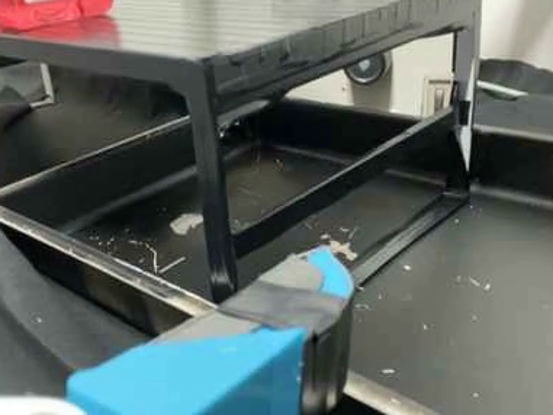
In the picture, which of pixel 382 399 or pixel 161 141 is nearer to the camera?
pixel 382 399

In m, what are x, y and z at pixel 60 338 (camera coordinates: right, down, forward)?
(-0.104, 0.063, 0.309)

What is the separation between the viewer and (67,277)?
37.4 cm

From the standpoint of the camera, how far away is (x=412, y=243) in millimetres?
408

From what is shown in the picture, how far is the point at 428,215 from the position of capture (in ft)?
1.42

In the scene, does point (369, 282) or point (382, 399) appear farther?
point (369, 282)

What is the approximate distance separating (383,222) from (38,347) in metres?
0.23

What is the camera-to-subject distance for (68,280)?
1.228ft

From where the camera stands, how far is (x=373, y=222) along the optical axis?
43.9 centimetres

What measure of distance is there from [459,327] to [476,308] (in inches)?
0.78

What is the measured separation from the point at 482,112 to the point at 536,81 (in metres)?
0.11

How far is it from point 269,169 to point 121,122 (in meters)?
0.22

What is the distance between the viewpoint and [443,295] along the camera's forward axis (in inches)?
14.10

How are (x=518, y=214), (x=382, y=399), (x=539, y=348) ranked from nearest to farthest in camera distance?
1. (x=382, y=399)
2. (x=539, y=348)
3. (x=518, y=214)

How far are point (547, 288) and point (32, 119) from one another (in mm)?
558

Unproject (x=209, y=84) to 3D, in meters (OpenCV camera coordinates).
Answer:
(-0.026, -0.049, 0.255)

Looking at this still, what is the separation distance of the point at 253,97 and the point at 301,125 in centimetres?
28.9

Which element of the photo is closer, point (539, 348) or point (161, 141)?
point (539, 348)

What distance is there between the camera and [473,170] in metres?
0.47

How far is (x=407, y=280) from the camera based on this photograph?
1.219 ft

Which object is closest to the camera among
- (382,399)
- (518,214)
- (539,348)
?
(382,399)

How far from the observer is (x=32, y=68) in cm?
77.6

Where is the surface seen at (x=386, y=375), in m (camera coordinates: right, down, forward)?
(0.050, 0.077, 0.304)
